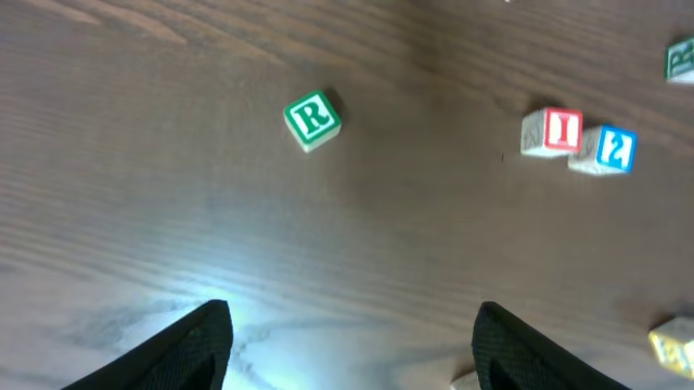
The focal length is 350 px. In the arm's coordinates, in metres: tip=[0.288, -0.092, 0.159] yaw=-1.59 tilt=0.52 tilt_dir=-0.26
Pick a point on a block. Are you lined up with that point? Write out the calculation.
Block: pixel (311, 118)
Spot straight below the gripper: (317, 251)
Error right in the image ≈ -0.007 m
Error up in the image ≈ 0.092 m
Image right, in the arm's axes = (cos(yaw), sin(yaw)) = (cos(-1.59), sin(-1.59)) = (-0.019, -1.000)
Image up, in the arm's axes = (-sin(yaw), cos(yaw)) = (1.000, -0.019)
Move = error right × image right + error up × image up = -0.007 × (-0.019, -1.000) + 0.092 × (1.000, -0.019) = (0.092, 0.005) m
New position = tip + move = (0.288, -0.092) + (0.092, 0.005) = (0.380, -0.087) m
Length of the move = √(0.092² + 0.005²) = 0.092 m
Lined up (within 0.02 m)? 0.092 ≥ 0.02, so no
